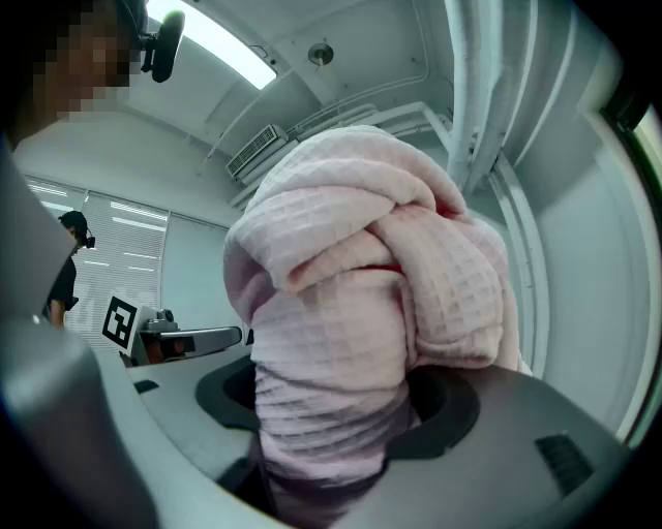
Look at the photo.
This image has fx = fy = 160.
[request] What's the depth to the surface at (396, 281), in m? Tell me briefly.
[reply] Along the camera's viewing axis, the surface at (396, 281) is 0.062 metres out.
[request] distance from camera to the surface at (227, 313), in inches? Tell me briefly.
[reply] The surface at (227, 313) has a depth from the camera of 69.4 inches.
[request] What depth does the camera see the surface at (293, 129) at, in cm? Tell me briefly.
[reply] From the lens, the surface at (293, 129) is about 142.3 centimetres away.
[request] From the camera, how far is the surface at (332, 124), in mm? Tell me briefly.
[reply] Seen from the camera, the surface at (332, 124) lies at a depth of 1287 millimetres.
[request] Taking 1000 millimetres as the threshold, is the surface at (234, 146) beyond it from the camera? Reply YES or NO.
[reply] YES
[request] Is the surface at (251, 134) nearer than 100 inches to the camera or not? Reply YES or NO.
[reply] YES
